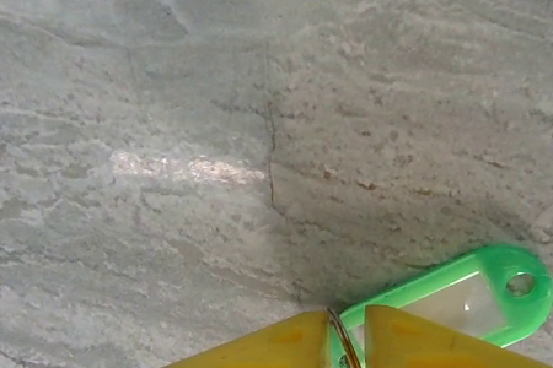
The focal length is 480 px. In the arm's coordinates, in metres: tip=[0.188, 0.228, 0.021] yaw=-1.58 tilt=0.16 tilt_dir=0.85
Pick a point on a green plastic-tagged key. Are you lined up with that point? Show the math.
Green plastic-tagged key: at (490, 293)
Where the gripper would land: (353, 301)
Offset right in the image ≈ 0.028 m
Offset up in the image ≈ 0.004 m
Image right, in the arm's axes = (cos(yaw), sin(yaw)) = (cos(-1.58), sin(-1.58)) = (-0.009, -1.000)
Image up, in the arm's axes = (-sin(yaw), cos(yaw)) = (1.000, -0.009)
Move = offset right * image right + offset up * image up = 0.028 * (-0.009, -1.000) + 0.004 * (1.000, -0.009) = (0.004, -0.028) m
New position = tip + move = (0.188, 0.228) + (0.004, -0.028) = (0.192, 0.200) m
Length of the move = sqrt(0.004^2 + (-0.028)^2) = 0.028 m
Lined up (within 0.02 m)? 0.028 >= 0.02, so no
